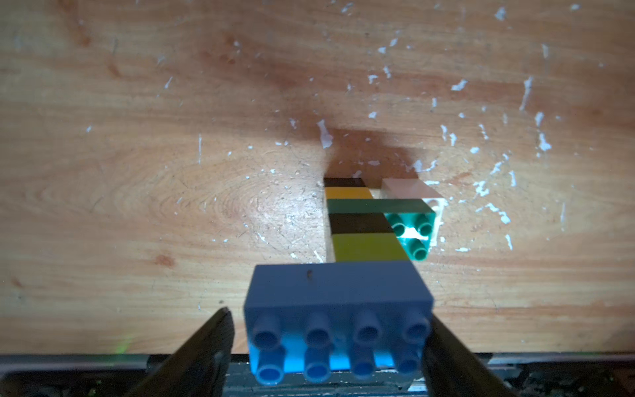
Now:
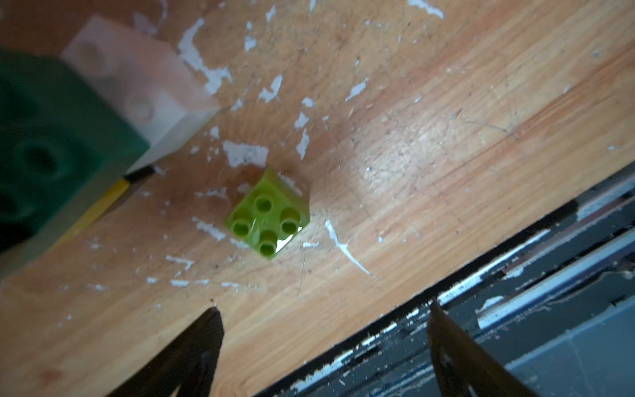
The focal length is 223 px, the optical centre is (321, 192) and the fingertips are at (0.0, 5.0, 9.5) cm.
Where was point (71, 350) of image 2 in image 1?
[199, 257]
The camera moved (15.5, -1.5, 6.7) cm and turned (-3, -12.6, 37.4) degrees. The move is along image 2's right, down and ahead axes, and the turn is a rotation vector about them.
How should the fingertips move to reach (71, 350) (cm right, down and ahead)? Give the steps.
In image 1: (199, 257)
Lens distortion: small
Corrected for the turn = (199, 257) rotated by (3, 12.6, -37.4) degrees = (309, 282)
Shift in x = 309 - 71 = 238 px
Pixels from centre = 309 - 321 = -12 px
Depth = (focal length · move right - pixels from centre · move ahead) / shift = (223 · 15.5 - (-12) · 6.7) / 238 = (3456.5 - (-80.4)) / 238 = 3536.9 / 238 = 14.9 cm
Right of the camera ≈ -16.8 cm
Down from the camera ≈ 9.9 cm
Offset = (right, down, depth) - fingertips = (-16.8, 9.9, 14.9) - (0.0, 5.0, 9.5) = (-16.8, 4.9, 5.4) cm
Would closing now pinch that exact spot? no
